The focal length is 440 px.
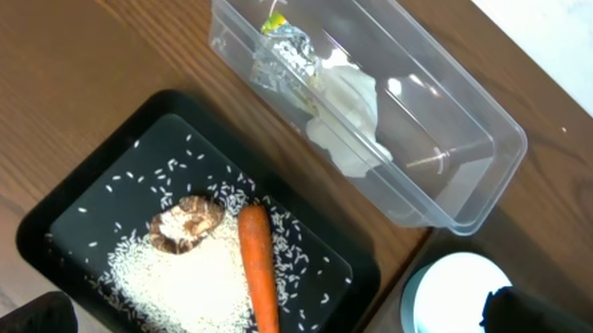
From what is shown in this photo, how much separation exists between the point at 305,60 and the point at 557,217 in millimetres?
367

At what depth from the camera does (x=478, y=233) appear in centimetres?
49.8

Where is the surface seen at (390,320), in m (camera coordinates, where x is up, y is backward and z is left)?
(-0.155, -0.443, -0.094)

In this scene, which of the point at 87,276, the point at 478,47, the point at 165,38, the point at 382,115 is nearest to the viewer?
the point at 87,276

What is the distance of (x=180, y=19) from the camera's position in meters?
0.44

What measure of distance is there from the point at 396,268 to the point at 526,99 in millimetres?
293

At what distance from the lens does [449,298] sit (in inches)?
18.16

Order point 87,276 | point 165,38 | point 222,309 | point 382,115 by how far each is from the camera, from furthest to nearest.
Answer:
1. point 382,115
2. point 165,38
3. point 222,309
4. point 87,276

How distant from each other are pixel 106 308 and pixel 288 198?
0.621ft

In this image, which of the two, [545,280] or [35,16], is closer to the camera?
[35,16]

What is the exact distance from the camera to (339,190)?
0.46m

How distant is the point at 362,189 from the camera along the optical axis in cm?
45.8

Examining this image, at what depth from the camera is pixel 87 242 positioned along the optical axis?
369mm

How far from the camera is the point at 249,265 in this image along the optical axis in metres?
0.39

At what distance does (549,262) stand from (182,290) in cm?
42.0

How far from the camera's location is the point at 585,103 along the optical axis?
588mm

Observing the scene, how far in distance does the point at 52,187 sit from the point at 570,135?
61.0 centimetres

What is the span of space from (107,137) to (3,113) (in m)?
0.09

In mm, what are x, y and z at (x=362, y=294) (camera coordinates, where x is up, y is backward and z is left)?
(-127, -434, -64)

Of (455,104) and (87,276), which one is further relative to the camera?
(455,104)

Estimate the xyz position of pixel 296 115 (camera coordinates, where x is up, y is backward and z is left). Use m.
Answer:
(0.051, -0.436, 0.000)

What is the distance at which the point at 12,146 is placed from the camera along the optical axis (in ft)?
1.21

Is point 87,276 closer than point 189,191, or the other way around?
point 87,276
